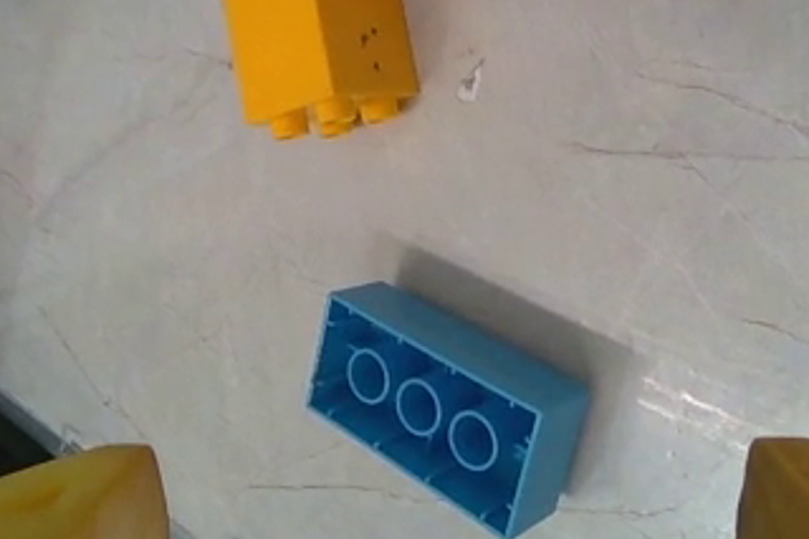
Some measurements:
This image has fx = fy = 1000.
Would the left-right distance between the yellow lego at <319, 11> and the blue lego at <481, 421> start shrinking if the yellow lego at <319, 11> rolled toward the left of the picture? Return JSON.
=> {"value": "no"}
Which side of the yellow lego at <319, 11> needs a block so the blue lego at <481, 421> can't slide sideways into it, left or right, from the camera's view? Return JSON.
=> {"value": "right"}
